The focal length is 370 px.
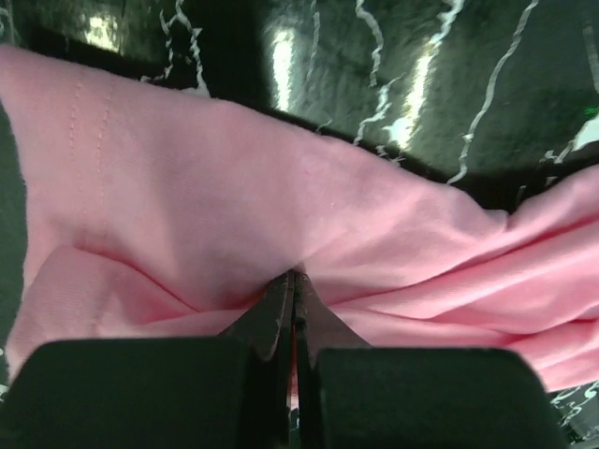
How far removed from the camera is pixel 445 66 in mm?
114

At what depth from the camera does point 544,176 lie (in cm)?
15.5

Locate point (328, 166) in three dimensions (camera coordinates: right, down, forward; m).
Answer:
(0.009, -0.019, 0.115)

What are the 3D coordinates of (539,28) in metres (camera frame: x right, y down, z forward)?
(0.075, -0.063, 0.114)

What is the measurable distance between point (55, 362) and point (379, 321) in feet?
0.43

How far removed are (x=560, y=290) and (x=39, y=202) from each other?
21.3 cm

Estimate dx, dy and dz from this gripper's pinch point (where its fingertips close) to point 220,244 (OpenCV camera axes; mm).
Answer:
(-24, -14, -33)

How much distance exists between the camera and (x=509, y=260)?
0.15m

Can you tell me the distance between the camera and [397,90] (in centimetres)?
11.5

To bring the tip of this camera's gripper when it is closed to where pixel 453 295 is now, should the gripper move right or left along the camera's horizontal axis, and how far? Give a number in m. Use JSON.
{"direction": "right", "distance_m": 0.065}

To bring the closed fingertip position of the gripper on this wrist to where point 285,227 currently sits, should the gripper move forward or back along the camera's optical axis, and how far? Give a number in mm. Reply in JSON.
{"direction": "back", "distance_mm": 31}

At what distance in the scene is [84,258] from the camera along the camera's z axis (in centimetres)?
10.8

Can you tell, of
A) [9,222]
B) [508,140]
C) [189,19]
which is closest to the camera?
[189,19]

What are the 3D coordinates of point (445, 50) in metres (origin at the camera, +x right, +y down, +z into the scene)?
(0.044, -0.054, 0.111)

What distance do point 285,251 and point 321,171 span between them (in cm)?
2.9

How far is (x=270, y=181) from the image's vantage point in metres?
0.11

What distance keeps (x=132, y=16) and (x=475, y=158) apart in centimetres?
12.3

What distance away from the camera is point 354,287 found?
0.14 meters

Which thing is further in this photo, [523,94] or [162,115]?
[523,94]

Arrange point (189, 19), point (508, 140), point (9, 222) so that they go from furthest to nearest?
1. point (508, 140)
2. point (9, 222)
3. point (189, 19)

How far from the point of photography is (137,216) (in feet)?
0.35

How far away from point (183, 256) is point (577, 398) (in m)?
0.45

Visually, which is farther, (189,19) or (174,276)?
(174,276)

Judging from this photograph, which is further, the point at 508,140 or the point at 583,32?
the point at 508,140

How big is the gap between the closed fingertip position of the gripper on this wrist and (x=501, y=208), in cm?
9.7

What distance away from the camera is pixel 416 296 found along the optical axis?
14.9 cm

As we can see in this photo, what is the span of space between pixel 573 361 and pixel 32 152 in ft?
0.89
